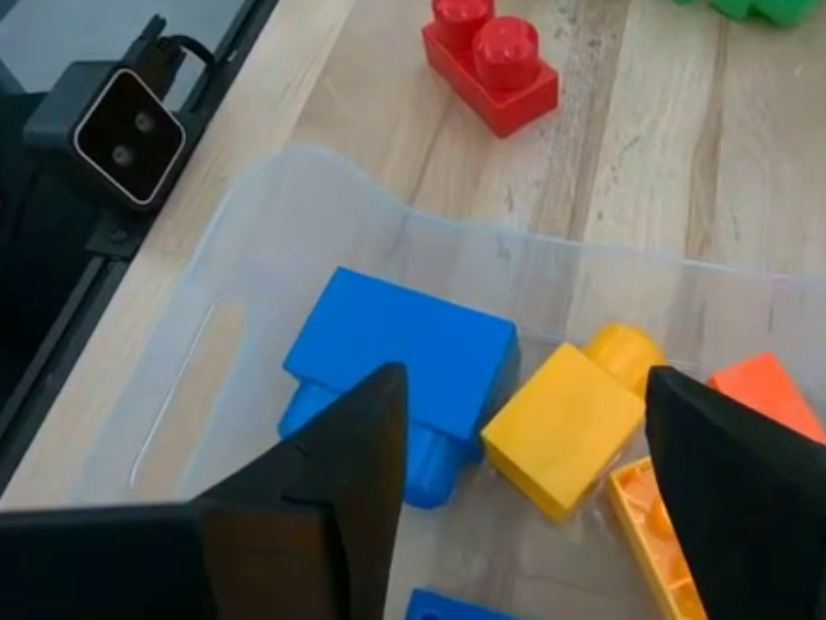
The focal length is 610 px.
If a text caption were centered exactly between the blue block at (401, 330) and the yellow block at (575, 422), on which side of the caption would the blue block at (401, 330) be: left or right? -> left
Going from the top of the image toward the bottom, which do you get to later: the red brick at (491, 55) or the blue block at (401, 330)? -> the blue block
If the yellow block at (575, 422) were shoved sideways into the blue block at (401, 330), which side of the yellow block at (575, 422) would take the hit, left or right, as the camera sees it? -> left
